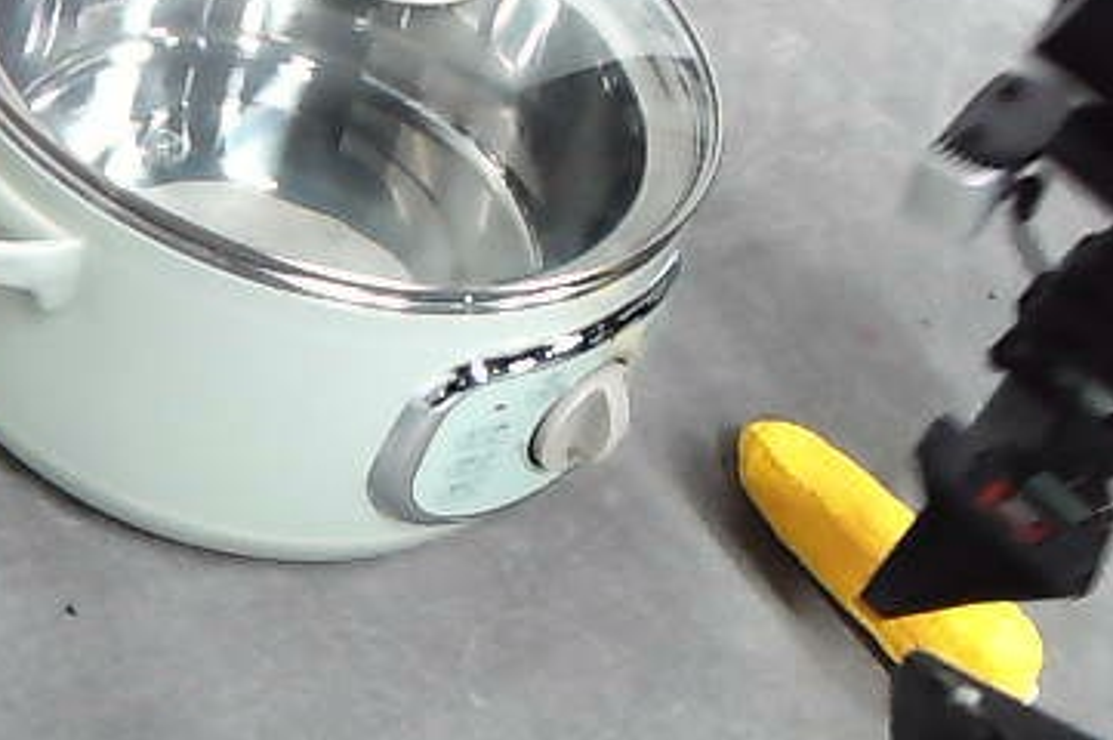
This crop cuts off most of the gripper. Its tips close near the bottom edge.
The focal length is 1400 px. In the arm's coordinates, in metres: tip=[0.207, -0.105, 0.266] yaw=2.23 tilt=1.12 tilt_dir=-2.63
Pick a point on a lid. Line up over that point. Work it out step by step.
Lid: at (309, 112)
Going straight down, the gripper lands: below the image
Gap right in the image ≈ 0.013 m
Gap up in the image ≈ 0.361 m
Image right, in the arm's axes = (cos(yaw), sin(yaw)) = (cos(2.23), sin(2.23)) = (-0.612, 0.790)
Image up, in the arm's axes = (-sin(yaw), cos(yaw)) = (-0.790, -0.612)
Move = gap right × image right + gap up × image up = 0.013 × (-0.612, 0.790) + 0.361 × (-0.790, -0.612) = (-0.293, -0.211) m
Target = tip + move = (0.207, -0.105) + (-0.293, -0.211) = (-0.086, -0.316) m
Length of the move = √((-0.293)² + (-0.211)²) = 0.361 m
Lined up to begin with (within 0.02 m)? 0.361 ≥ 0.02, so no
